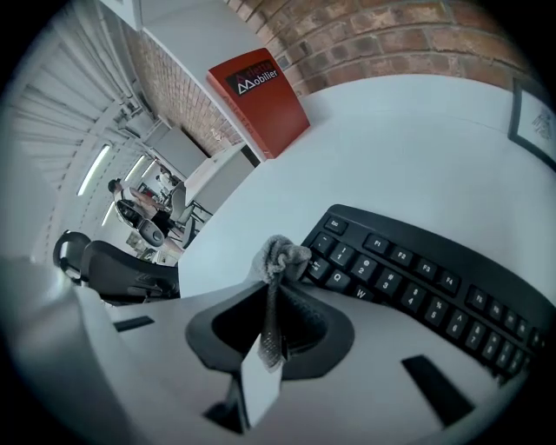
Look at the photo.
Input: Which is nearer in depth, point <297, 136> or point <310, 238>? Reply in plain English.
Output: The nearer one is point <310, 238>.
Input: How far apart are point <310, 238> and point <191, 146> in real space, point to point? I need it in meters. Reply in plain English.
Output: Around 2.395 m, point to point.
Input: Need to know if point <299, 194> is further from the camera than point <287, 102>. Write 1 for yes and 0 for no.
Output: 0
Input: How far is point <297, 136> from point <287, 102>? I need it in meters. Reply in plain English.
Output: That's roughly 0.099 m.
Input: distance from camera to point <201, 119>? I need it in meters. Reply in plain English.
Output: It's about 1.010 m away.
